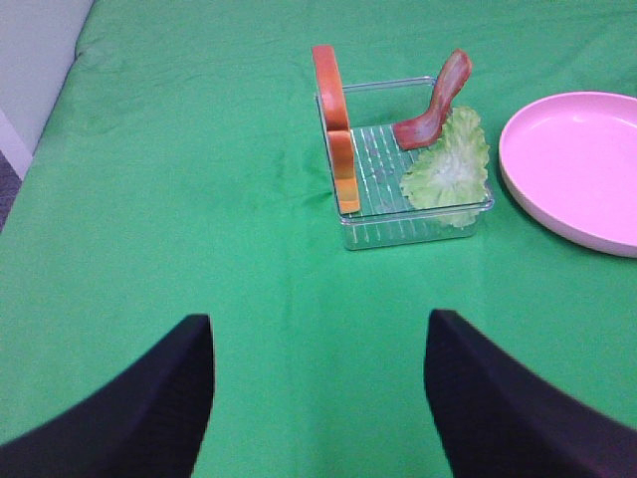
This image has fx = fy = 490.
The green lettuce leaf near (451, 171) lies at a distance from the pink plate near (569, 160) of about 125 mm.
